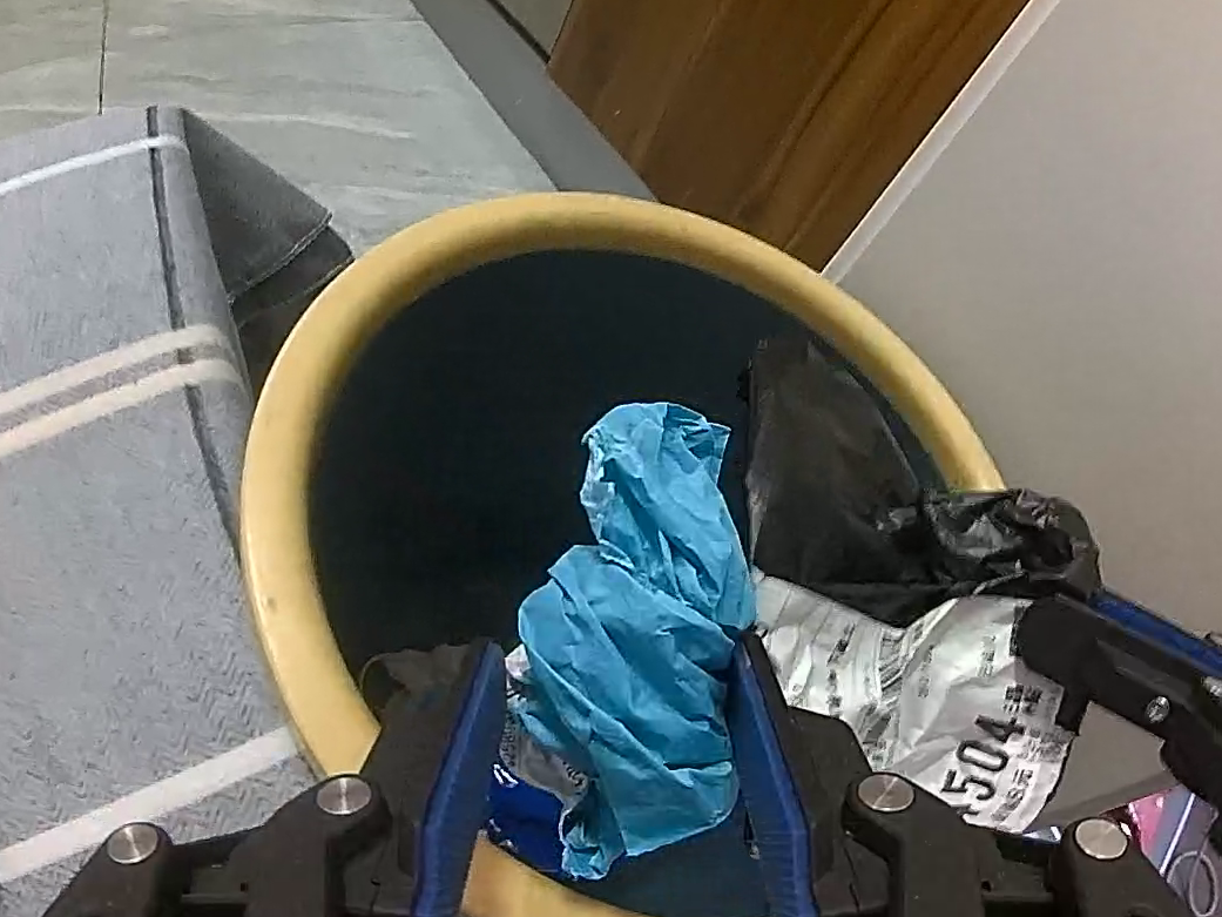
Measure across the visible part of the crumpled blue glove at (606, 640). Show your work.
Physical span: about 3.3 cm
Endpoints: (519, 637), (736, 645)
Apparent span = sqrt((736 - 519)^2 + (645 - 637)^2) = 217 px
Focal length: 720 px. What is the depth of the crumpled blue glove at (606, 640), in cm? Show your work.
Distance = focal length * physical span / apparent span = 720 * 3.3 / 217 = 10.9 cm
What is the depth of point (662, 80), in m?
0.511
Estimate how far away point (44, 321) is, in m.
0.172
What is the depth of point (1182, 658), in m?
0.112
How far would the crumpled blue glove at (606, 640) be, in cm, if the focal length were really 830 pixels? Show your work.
Distance = focal length * physical span / apparent span = 830 * 3.3 / 217 = 12.6 cm
